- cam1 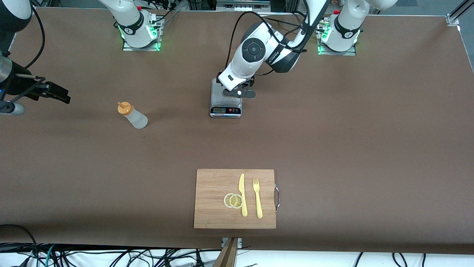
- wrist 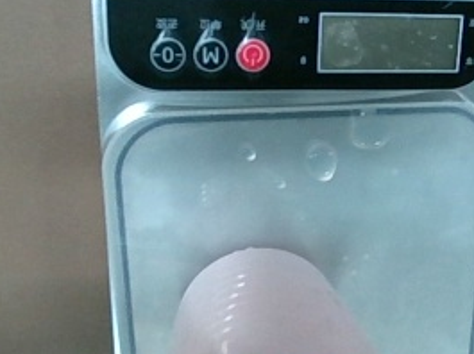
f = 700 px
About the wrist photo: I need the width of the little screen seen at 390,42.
approx. 0.021 m
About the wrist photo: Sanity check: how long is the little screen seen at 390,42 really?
approx. 0.055 m
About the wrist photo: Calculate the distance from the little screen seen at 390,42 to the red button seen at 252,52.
approx. 0.051 m
